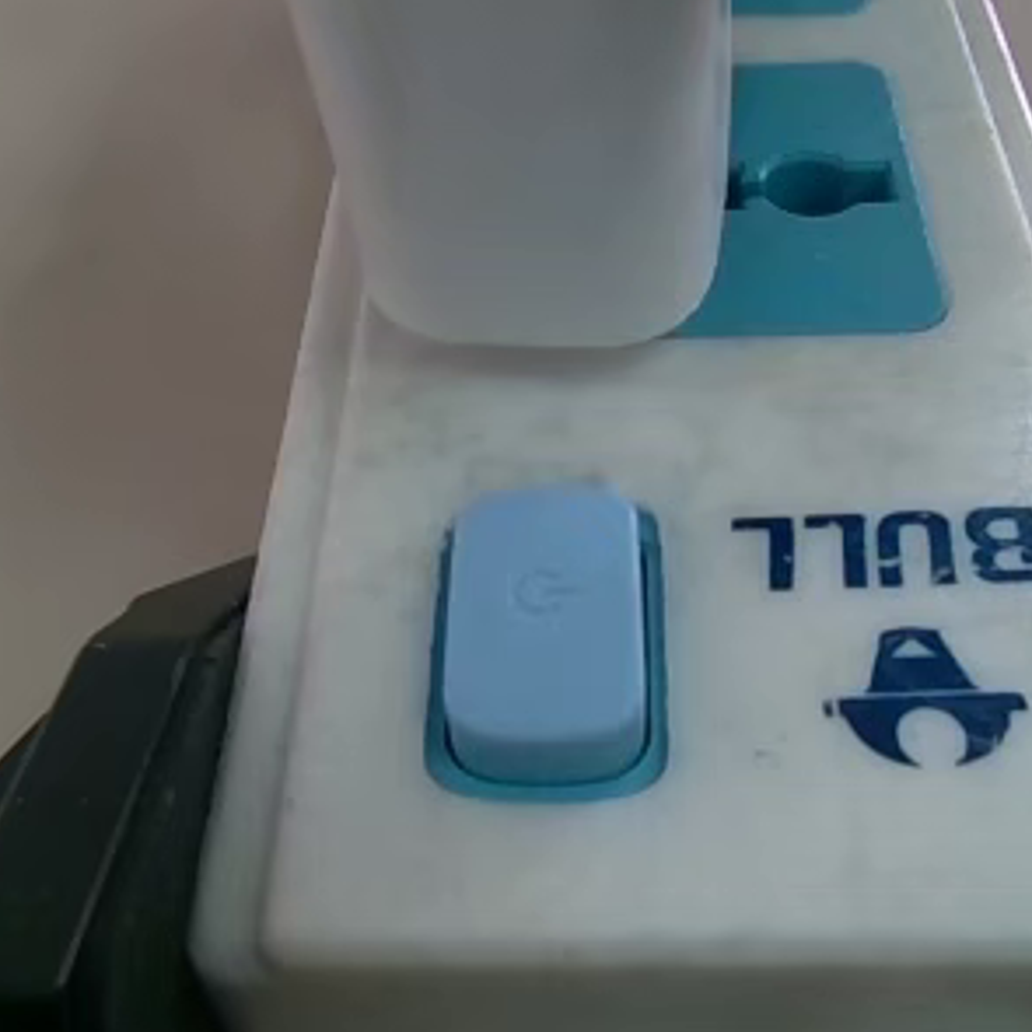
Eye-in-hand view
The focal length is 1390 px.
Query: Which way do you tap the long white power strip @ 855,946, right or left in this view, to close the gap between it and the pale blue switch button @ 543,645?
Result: left
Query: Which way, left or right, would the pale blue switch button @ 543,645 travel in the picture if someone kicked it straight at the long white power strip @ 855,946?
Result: right
